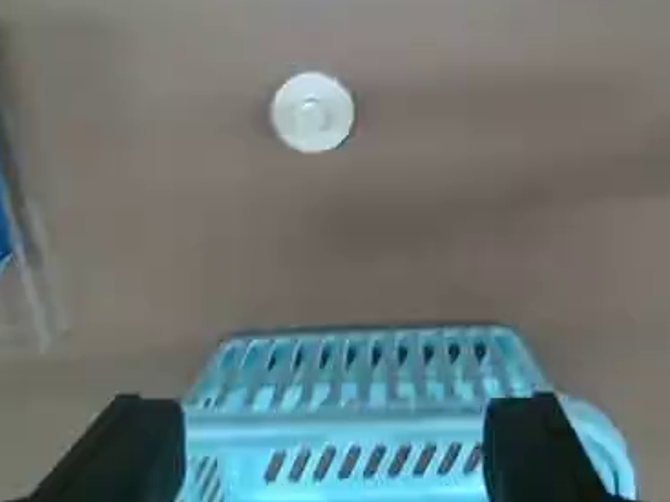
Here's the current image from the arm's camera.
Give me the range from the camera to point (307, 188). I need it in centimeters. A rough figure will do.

around 55 cm

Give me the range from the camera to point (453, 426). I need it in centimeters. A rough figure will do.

around 40 cm

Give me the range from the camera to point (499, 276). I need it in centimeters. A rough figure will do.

around 56 cm

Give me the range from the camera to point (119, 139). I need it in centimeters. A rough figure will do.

around 54 cm

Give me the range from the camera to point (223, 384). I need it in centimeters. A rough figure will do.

around 50 cm

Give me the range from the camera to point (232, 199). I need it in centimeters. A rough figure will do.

around 55 cm

